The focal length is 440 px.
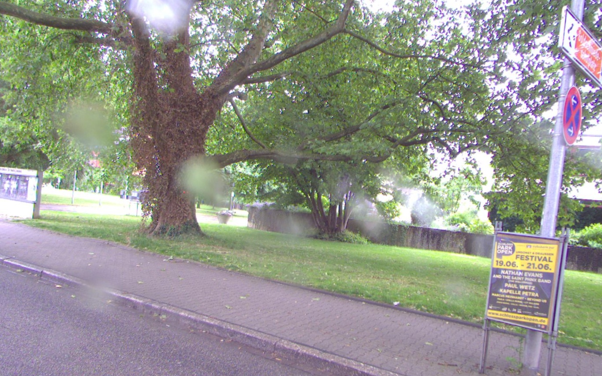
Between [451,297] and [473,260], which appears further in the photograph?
[473,260]

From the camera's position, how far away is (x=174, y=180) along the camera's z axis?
1348cm

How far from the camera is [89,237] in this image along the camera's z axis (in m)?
12.6

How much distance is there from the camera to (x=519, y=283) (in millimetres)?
4387

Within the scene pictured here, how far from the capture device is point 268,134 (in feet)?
66.7

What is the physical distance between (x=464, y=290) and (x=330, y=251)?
26.2ft

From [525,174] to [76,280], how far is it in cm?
1613

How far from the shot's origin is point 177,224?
13.5 metres

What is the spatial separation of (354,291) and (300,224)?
2088 cm

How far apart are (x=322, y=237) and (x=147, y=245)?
589 inches

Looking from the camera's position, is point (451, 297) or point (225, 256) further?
point (225, 256)

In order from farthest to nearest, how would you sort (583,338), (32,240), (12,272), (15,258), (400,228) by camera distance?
(400,228) > (32,240) > (15,258) > (12,272) > (583,338)

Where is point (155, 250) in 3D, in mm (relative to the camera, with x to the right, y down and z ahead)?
(-3745, 1562, 11203)

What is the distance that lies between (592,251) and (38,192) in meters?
25.5

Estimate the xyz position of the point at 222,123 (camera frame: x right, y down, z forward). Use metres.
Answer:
(-3.47, -2.72, 19.76)

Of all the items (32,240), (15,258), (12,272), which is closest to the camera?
(12,272)

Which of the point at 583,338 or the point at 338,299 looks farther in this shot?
the point at 338,299

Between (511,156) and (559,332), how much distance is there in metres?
10.1

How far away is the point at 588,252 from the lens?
862 inches

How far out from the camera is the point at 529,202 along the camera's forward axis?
57.3 ft

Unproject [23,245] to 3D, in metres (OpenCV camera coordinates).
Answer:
(-6.74, 1.36, 10.69)

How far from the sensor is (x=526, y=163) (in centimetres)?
1690

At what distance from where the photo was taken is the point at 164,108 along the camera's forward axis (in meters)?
12.7
